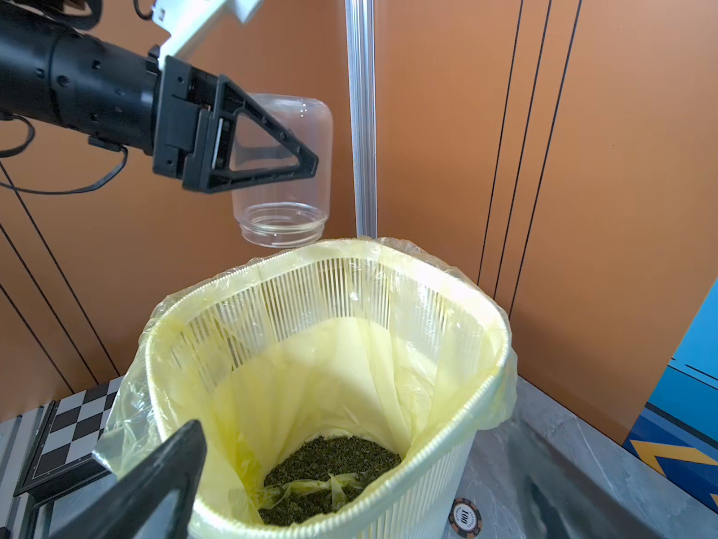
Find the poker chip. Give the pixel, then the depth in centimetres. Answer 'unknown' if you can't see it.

(466, 515), 39.2 centimeters

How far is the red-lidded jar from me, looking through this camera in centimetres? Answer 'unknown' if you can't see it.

unknown

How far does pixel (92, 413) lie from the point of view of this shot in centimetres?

49.6 centimeters.

